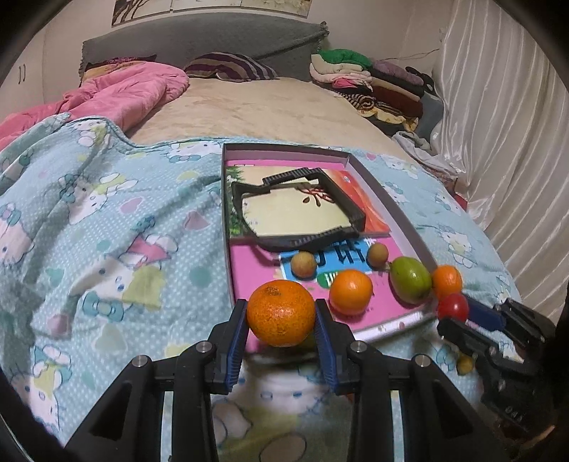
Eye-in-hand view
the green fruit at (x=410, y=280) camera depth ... 0.188 m
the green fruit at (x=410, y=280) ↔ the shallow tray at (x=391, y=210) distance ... 0.132 m
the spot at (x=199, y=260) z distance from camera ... 0.190 m
